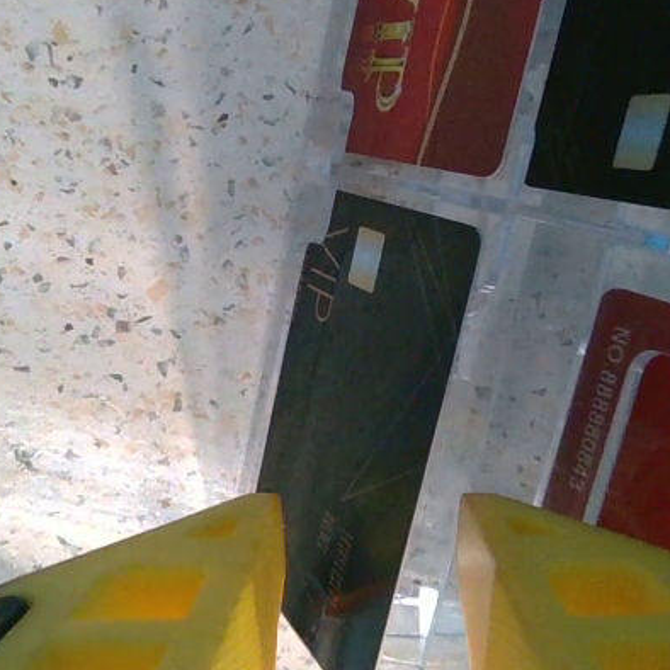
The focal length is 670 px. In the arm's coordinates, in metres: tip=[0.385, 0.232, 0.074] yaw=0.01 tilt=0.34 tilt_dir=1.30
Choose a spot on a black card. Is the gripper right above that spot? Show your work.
Black card: pixel (383, 291)
Spot straight below the gripper: (357, 464)
Gap right in the picture ≈ 0.005 m
Gap up in the picture ≈ 0.029 m
Picture right, in the arm's axes = (cos(yaw), sin(yaw)) = (cos(0.01), sin(0.01)) = (1.000, 0.010)
Picture up, in the arm's axes = (-sin(yaw), cos(yaw)) = (-0.010, 1.000)
Move = gap right × picture right + gap up × picture up = 0.005 × (1.000, 0.010) + 0.029 × (-0.010, 1.000) = (0.005, 0.029) m
New position = tip + move = (0.385, 0.232) + (0.005, 0.029) = (0.390, 0.261) m
Distance to move = √(0.005² + 0.029²) = 0.029 m
Lined up (within 0.02 m)? 0.029 ≥ 0.02, so no
